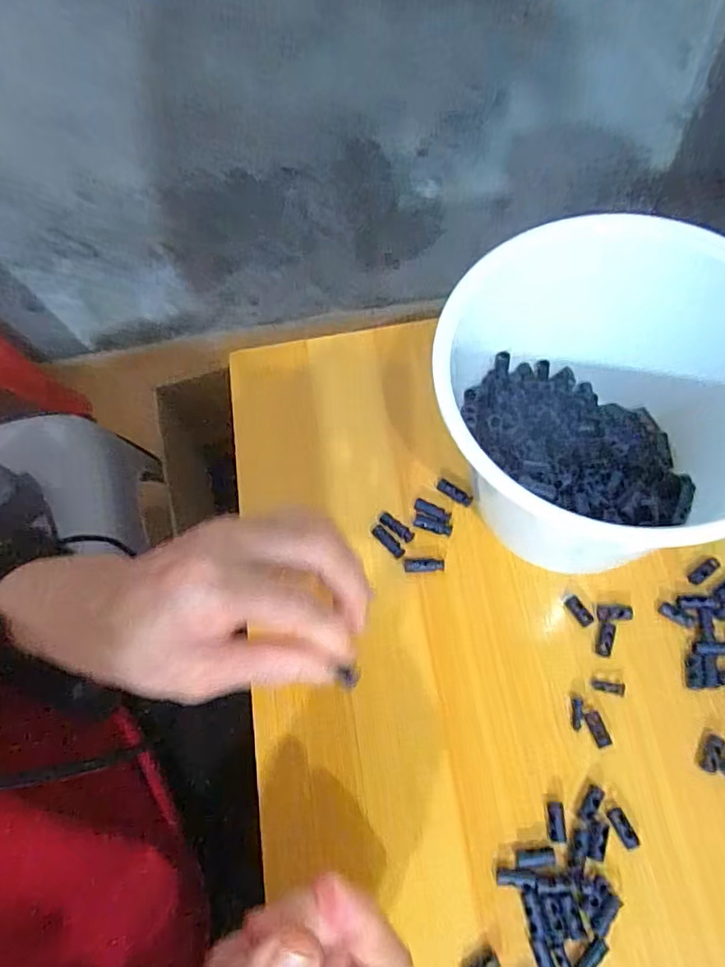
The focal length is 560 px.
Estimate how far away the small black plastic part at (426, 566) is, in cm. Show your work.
Edge pixels: (403, 565), (444, 565)
Actual span: about 2.4 cm
Span in pixels = 444 - 403 = 41 px
Distance = focal length * actual span / span in pixels = 560 * 2.4 / 41 = 32.8 cm
